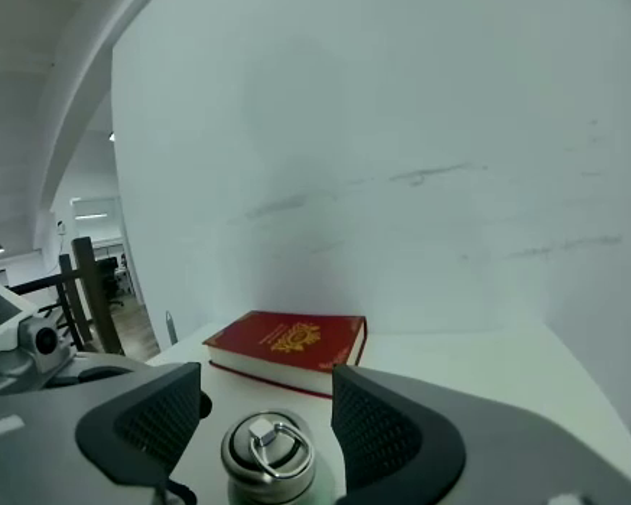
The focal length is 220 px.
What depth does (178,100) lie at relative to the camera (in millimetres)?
481

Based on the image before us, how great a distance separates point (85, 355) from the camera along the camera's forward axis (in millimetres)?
97

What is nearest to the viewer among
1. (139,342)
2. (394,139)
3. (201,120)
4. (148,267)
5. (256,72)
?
(394,139)

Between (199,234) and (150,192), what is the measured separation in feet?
0.926

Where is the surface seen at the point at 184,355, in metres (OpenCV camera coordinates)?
(-0.293, 0.241, 0.407)

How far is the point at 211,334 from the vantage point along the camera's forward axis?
0.506m

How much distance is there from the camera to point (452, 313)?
375 millimetres

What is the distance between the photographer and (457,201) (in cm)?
34.7

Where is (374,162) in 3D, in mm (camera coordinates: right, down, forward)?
(108, -158, 378)

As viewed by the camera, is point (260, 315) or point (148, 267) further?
point (148, 267)

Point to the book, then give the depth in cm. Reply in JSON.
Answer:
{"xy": [288, 339], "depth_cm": 36.6}

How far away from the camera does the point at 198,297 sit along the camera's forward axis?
0.588 meters

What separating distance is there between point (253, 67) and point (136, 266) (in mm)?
829

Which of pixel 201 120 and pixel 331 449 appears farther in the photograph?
pixel 201 120

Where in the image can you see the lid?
[266,455]

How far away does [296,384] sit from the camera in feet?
0.989

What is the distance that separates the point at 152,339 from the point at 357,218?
302.3 centimetres

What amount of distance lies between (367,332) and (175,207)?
61.5 cm

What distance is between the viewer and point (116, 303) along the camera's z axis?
10.960 ft
